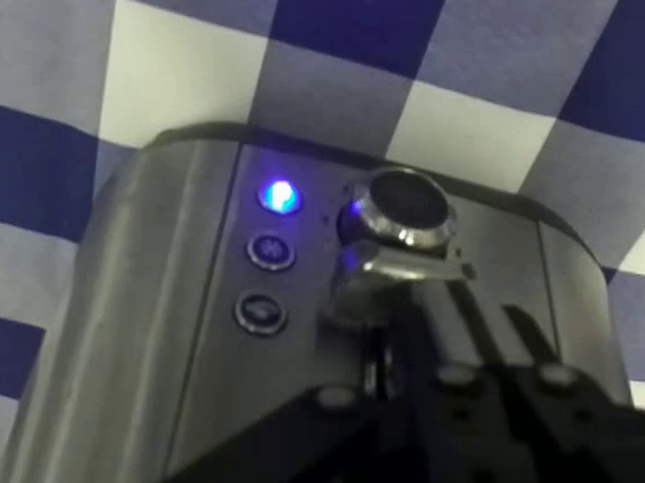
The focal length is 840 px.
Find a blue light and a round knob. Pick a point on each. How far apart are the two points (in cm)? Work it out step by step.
Blue light: at (278, 197), depth ≈ 19.8 cm
Round knob: at (401, 212), depth ≈ 18.6 cm
Gap in the image plane ≈ 2.8 cm
Depth gap = 19.8 - 18.6 = 1.2 cm
Straight-line distance = √(gap in the image plane² + depth gap²) = √(2.8² + 1.2²) = 3.0 cm
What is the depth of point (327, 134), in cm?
23.3
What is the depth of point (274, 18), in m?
0.213
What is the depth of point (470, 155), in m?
0.233
